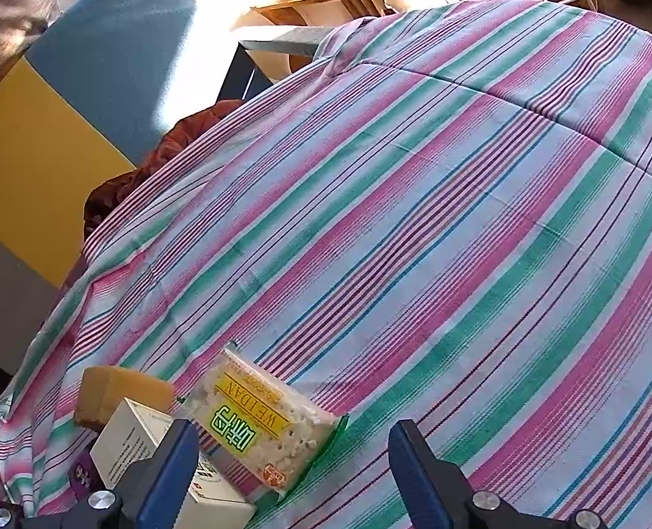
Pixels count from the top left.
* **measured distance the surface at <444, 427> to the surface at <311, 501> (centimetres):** 8
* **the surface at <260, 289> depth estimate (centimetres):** 27
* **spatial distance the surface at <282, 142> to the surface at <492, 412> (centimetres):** 31
